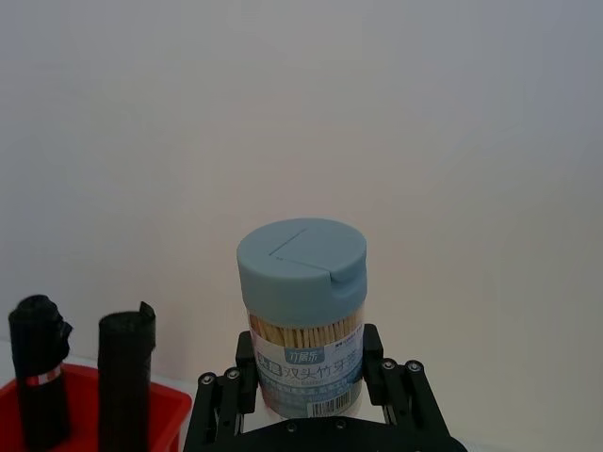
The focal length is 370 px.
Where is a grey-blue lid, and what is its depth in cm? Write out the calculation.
Pixel: (302, 266)
Edges: (240, 274), (366, 271)
Apparent size = √((366 - 240)² + (274 - 271)²) = 126 px
Actual size ≈ 4.1 cm
Distance = focal length × actual size / apparent size = 370 × 4.1 / 126 = 12.0 cm
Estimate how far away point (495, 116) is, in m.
0.357
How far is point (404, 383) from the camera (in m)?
0.136
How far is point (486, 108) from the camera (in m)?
0.356
